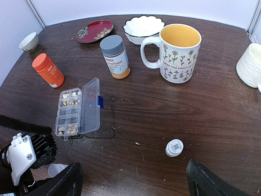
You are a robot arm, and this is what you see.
Tell me the sideways offset of the flowered mug at pixel (175, 53) relative to the end effector. Use cm. Format: JSON Count right as positive.
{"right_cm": 7.9}
What vertical offset, in the gripper frame, lies between the grey-capped bottle at pixel (115, 57) and the gripper's approach axis, in cm? Format: JSON Positive means down.
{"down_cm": -4.9}
Would a 20 centimetres advance of the TCP along its approach vector fall short of the loose white cap at pixel (175, 147)? Format: JSON
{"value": false}
